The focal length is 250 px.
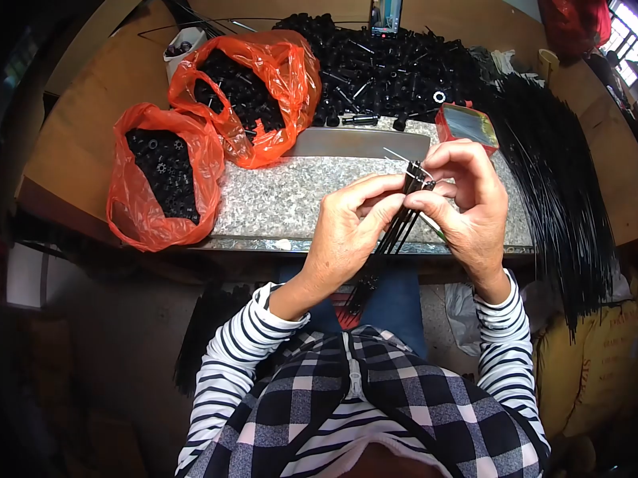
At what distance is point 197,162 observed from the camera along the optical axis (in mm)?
340

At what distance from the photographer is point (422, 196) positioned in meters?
0.16

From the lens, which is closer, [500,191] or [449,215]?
[500,191]

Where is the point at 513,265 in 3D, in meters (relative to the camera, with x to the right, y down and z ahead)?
(0.757, 0.105, 0.733)

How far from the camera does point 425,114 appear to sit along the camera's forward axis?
434 mm

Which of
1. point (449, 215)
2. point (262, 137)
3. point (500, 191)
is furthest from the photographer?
point (262, 137)

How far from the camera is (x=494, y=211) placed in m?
0.14

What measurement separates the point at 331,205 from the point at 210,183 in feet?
0.82

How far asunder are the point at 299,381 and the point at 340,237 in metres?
0.16

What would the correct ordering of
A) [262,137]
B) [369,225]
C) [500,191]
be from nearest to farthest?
[500,191] < [369,225] < [262,137]

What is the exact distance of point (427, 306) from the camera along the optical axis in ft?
3.45

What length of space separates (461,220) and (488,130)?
16.46 inches

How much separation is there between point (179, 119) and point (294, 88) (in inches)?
7.60

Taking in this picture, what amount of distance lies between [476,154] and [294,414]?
258 mm

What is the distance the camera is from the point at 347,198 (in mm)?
194

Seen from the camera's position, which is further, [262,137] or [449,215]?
[262,137]

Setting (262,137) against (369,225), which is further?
(262,137)

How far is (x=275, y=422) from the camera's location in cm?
17.0

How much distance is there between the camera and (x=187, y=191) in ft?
1.24

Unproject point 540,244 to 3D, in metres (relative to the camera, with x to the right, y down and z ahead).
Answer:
(0.460, 0.011, 0.354)

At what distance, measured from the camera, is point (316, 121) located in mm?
413

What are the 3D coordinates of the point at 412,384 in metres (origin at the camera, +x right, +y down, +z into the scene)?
(0.093, 0.149, 0.205)

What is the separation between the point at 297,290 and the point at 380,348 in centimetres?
19.7
